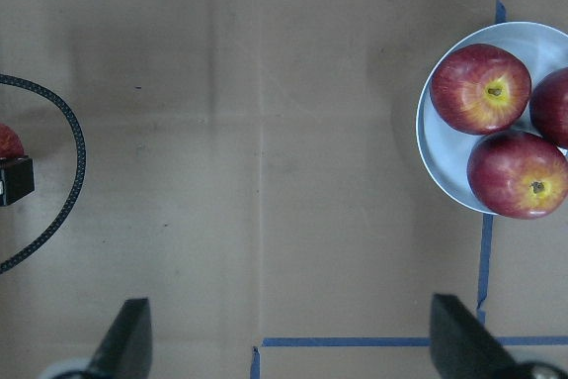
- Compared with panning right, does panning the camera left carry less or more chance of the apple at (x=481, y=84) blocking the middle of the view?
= less
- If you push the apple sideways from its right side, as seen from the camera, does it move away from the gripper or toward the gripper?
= toward the gripper
